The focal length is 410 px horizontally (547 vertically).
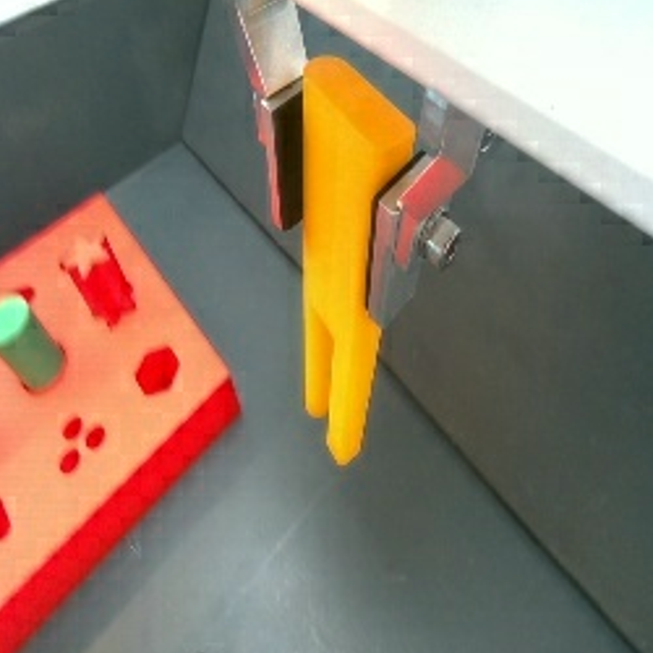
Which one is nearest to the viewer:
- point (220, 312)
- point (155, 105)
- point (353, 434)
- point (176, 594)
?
point (353, 434)

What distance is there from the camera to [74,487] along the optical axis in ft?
0.924

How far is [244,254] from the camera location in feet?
1.458

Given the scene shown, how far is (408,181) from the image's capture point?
104mm

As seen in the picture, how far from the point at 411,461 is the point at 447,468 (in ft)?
0.098

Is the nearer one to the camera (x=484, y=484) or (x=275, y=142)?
(x=275, y=142)

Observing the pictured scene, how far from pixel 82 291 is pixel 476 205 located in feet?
1.040

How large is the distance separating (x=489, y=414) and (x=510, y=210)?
0.118 meters

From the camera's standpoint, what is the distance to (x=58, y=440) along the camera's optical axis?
0.976ft

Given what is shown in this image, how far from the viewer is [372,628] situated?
11.22 inches

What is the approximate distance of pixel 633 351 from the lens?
10.49 inches

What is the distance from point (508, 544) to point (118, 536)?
0.298 metres

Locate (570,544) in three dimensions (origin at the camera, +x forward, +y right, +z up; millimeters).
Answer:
(290, 174, -117)

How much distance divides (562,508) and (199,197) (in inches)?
17.03

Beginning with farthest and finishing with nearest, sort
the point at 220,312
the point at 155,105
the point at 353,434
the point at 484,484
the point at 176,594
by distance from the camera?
the point at 155,105
the point at 220,312
the point at 484,484
the point at 176,594
the point at 353,434

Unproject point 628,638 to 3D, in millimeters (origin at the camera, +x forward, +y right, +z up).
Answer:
(273, 202, -157)

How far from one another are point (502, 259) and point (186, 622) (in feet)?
1.008

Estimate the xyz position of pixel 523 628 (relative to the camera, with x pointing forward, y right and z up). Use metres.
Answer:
(0.284, 0.138, -0.159)

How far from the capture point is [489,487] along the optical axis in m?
0.328

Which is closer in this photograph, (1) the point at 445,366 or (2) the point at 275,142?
(2) the point at 275,142

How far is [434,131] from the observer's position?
99mm

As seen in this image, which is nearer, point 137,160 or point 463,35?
point 463,35

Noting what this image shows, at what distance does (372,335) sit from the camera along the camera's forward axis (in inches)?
6.22
